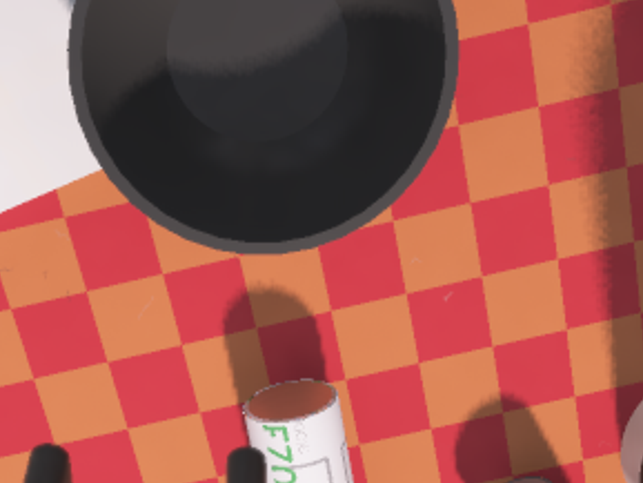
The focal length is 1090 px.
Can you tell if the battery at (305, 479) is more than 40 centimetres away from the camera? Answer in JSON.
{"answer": false}
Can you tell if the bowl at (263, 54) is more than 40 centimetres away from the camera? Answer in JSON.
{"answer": false}
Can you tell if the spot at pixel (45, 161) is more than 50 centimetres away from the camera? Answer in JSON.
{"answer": false}
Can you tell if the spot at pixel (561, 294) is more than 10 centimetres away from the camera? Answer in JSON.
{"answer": true}
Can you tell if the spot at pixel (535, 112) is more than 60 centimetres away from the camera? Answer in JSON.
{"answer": false}
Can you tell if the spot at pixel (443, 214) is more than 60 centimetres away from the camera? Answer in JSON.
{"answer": false}
